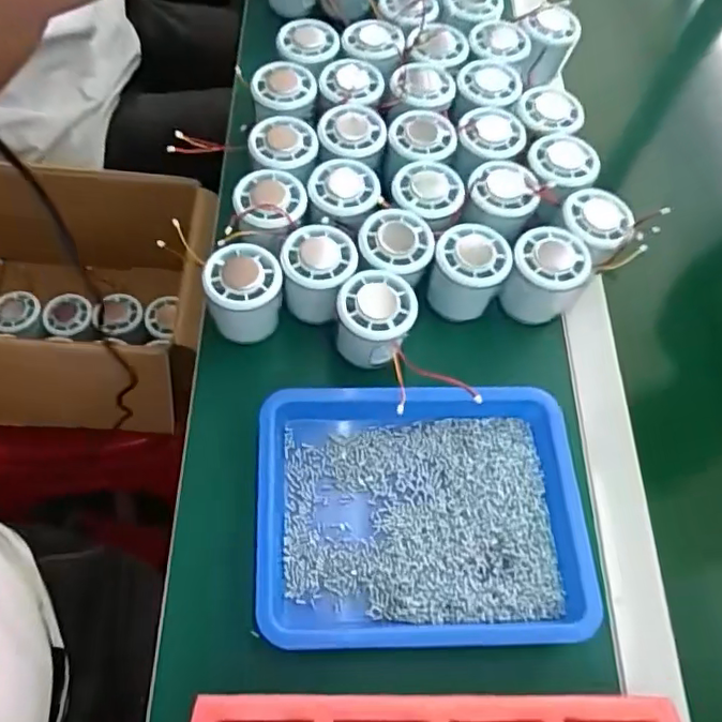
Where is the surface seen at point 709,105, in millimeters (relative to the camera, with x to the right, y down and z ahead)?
(569, -416, 1063)

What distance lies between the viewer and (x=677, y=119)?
3.631 ft

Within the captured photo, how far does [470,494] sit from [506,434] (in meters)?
0.055

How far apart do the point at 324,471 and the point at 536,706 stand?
0.195 m

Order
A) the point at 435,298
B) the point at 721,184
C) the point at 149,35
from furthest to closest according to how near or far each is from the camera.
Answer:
1. the point at 721,184
2. the point at 149,35
3. the point at 435,298

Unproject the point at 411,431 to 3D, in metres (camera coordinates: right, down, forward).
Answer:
(0.038, 0.053, 0.455)

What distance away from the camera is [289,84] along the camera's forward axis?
540mm

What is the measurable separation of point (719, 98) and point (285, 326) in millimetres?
935

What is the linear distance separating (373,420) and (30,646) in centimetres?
27.8

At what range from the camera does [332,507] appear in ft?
1.389

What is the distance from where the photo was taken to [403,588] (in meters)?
0.397

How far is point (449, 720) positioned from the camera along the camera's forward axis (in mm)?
335

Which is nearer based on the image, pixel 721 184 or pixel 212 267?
pixel 212 267

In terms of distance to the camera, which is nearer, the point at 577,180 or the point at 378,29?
the point at 577,180

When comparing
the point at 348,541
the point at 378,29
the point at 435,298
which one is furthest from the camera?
the point at 378,29

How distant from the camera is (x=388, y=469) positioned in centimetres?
43.8

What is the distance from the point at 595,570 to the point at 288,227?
331 millimetres

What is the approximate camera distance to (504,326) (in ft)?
1.687

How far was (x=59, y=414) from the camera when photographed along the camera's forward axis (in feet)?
1.939

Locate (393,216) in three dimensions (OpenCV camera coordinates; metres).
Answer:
(0.024, -0.110, 0.477)

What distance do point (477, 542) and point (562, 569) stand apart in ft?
0.195

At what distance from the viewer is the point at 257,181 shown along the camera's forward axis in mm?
491

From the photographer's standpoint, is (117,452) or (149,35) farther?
(149,35)
